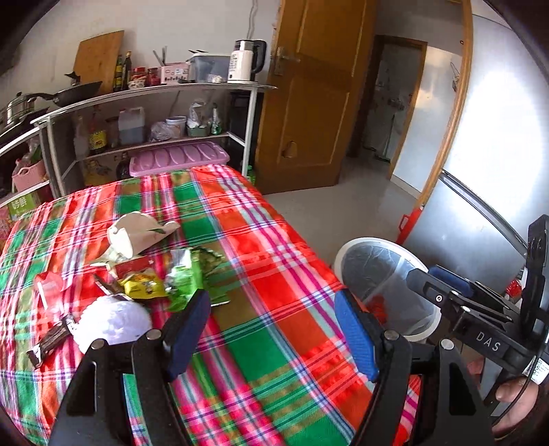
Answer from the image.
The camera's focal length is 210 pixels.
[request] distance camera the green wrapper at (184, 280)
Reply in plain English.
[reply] The camera is separated from the green wrapper at (184, 280) by 18.4 cm.
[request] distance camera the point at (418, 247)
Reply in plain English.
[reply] The camera is separated from the point at (418, 247) by 69.3 cm.
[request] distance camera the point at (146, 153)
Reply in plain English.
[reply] The camera is separated from the point at (146, 153) by 97.8 cm.
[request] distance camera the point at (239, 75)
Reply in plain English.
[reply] The camera is separated from the point at (239, 75) by 73.6 cm.
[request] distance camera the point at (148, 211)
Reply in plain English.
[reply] The camera is separated from the point at (148, 211) by 30.5 cm.
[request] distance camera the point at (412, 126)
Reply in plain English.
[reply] The camera is separated from the point at (412, 126) by 177.9 cm.
